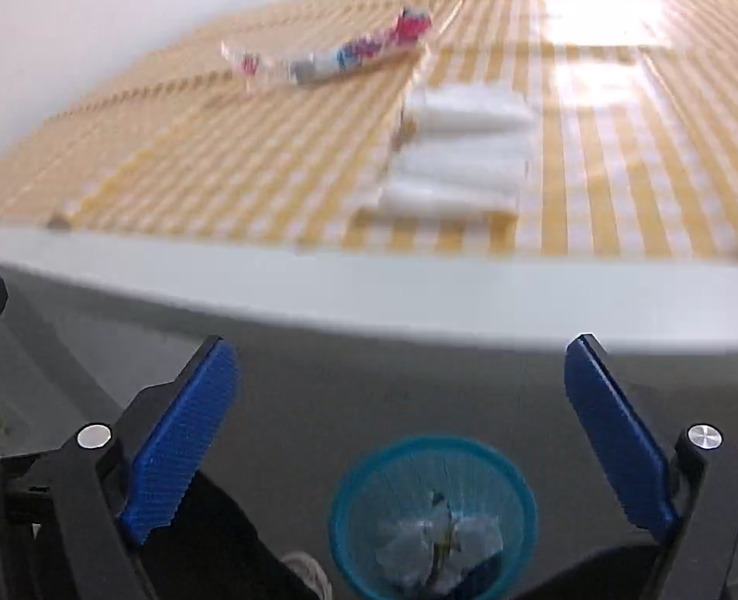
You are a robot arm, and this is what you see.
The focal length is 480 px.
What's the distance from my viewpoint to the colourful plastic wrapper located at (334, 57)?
About 35.9 centimetres

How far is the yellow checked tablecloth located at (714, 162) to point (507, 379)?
About 16.6 centimetres

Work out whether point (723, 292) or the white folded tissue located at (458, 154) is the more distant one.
The white folded tissue located at (458, 154)

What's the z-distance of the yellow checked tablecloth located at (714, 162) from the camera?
About 19.4 centimetres

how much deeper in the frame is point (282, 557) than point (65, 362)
About 21.2 centimetres

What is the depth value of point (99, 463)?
About 7.0 centimetres

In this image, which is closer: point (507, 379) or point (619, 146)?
Point (507, 379)

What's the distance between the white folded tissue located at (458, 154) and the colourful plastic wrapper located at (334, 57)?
About 18.2 centimetres

